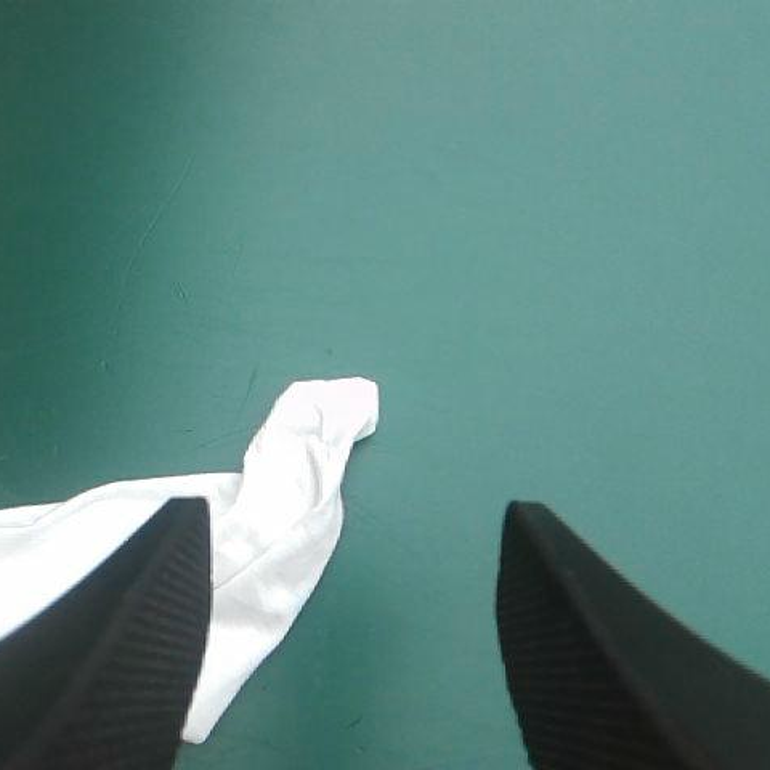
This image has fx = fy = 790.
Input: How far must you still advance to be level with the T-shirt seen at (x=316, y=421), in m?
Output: about 0.215 m
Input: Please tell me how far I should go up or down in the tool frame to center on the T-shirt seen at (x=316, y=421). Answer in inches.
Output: 3.2 in down
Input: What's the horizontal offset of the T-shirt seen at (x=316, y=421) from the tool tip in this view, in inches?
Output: 0.6 in to the left
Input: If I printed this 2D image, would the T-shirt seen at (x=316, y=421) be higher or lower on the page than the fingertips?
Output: higher
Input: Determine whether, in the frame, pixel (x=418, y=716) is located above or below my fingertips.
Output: below
